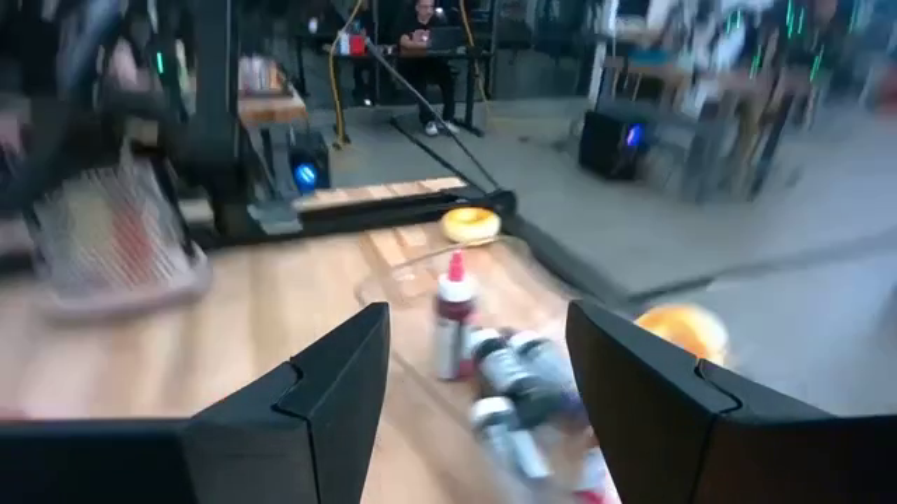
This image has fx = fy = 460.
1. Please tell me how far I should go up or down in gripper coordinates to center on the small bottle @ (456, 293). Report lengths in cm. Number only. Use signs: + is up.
-10.8
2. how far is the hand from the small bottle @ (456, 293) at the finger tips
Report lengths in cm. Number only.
26.6
